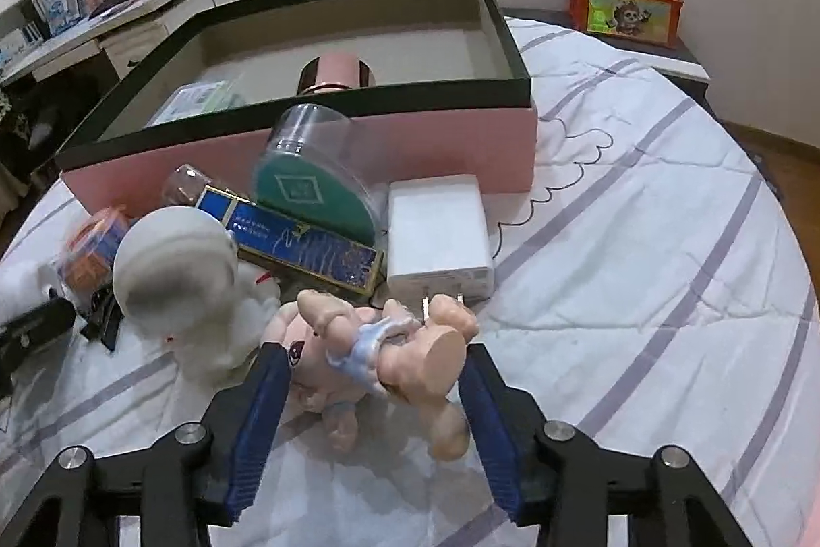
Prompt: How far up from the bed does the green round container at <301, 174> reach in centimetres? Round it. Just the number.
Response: 6

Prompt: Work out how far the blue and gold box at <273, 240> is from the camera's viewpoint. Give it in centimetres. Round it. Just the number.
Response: 16

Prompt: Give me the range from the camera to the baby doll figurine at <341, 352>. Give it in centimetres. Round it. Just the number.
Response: 11

